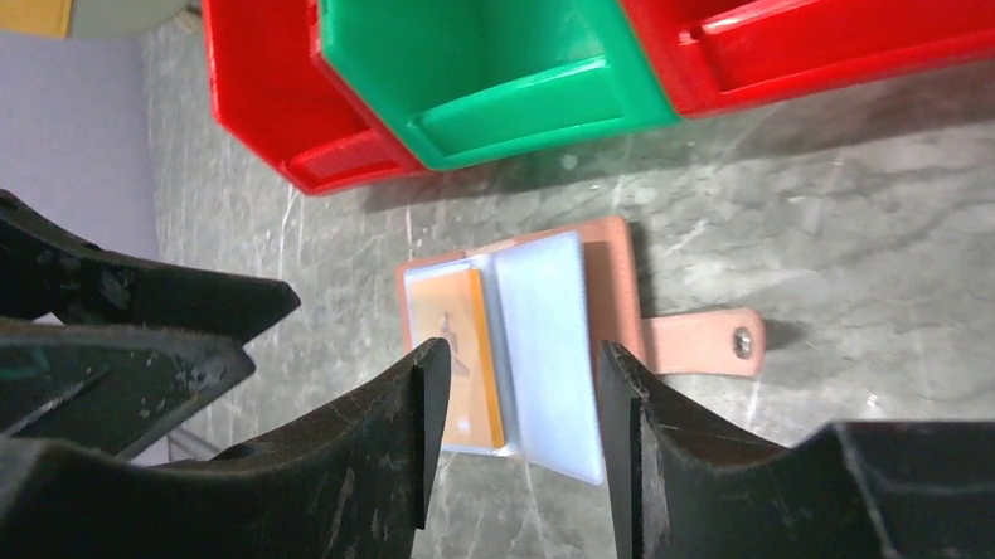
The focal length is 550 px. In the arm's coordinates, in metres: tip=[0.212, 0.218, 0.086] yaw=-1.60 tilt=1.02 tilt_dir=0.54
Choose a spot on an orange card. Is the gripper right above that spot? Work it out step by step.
Orange card: at (446, 305)
Going straight down, the gripper lands at: (664, 325)
Gap right in the image ≈ -0.116 m
Gap up in the image ≈ 0.001 m
Image right, in the arm's axes = (cos(yaw), sin(yaw)) = (cos(-1.60), sin(-1.60)) = (-0.029, -1.000)
Image up, in the arm's axes = (-sin(yaw), cos(yaw)) = (1.000, -0.029)
Move = gap right × image right + gap up × image up = -0.116 × (-0.029, -1.000) + 0.001 × (1.000, -0.029) = (0.004, 0.116) m
Goal = tip + move = (0.212, 0.218) + (0.004, 0.116) = (0.216, 0.334) m
Length of the move = √(0.004² + 0.116²) = 0.116 m
Lined up (within 0.02 m)? 0.116 ≥ 0.02, so no
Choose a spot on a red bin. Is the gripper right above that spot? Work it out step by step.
Red bin: at (747, 44)
Going straight down, the gripper lands at: (664, 325)
Gap right in the image ≈ 0.047 m
Gap up in the image ≈ 0.080 m
Image right, in the arm's axes = (cos(yaw), sin(yaw)) = (cos(-1.60), sin(-1.60)) = (-0.029, -1.000)
Image up, in the arm's axes = (-sin(yaw), cos(yaw)) = (1.000, -0.029)
Move = gap right × image right + gap up × image up = 0.047 × (-0.029, -1.000) + 0.080 × (1.000, -0.029) = (0.079, -0.049) m
Goal = tip + move = (0.212, 0.218) + (0.079, -0.049) = (0.291, 0.169) m
Length of the move = √(0.079² + (-0.049)²) = 0.093 m
Lined up (within 0.02 m)? 0.093 ≥ 0.02, so no
